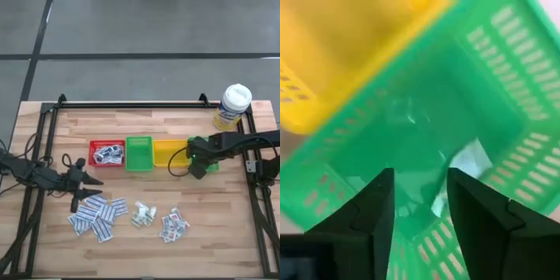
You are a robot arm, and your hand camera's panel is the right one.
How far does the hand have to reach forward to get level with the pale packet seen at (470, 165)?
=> 6.6 centimeters
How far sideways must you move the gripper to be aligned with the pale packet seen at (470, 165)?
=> 3.8 centimeters right
